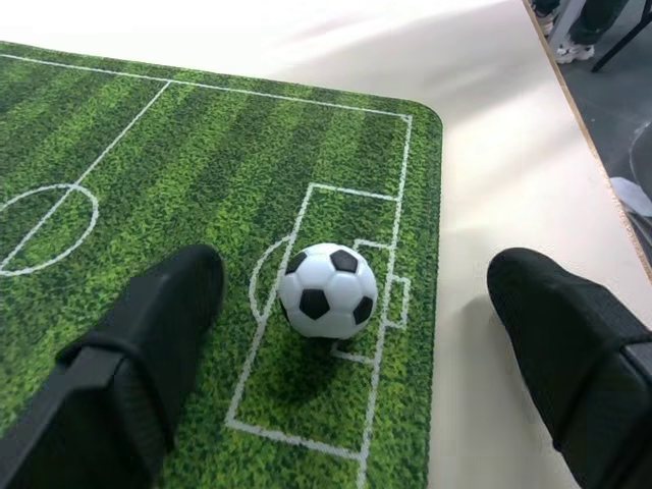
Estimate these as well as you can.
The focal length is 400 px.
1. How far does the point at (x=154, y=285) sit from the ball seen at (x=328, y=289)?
That's roughly 3.3 centimeters.
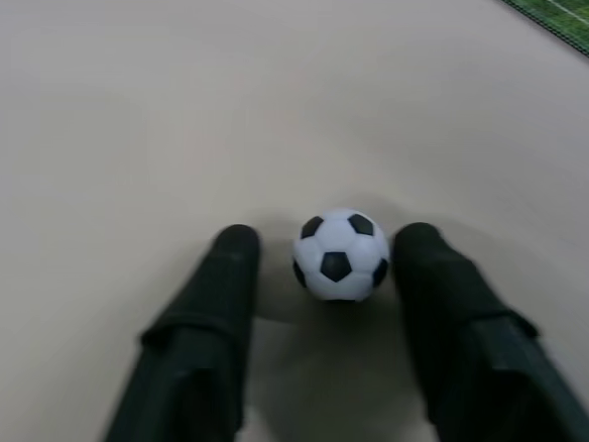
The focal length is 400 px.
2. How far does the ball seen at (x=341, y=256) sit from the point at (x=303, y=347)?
That's roughly 2.2 centimeters.
